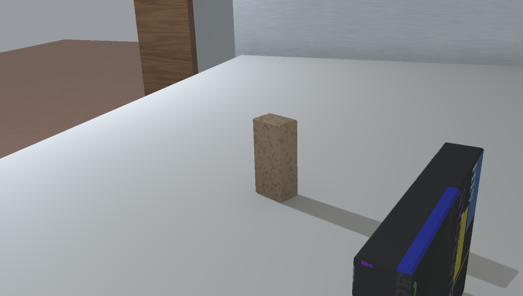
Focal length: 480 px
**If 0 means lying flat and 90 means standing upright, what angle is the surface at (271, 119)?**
1 degree

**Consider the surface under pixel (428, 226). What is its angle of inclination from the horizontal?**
0 degrees

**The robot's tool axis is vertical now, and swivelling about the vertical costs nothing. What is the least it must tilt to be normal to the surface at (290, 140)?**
90 degrees

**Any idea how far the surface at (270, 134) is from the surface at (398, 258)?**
7.5 inches

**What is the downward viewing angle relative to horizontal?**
21 degrees

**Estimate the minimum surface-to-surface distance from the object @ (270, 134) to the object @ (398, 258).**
4.5 inches

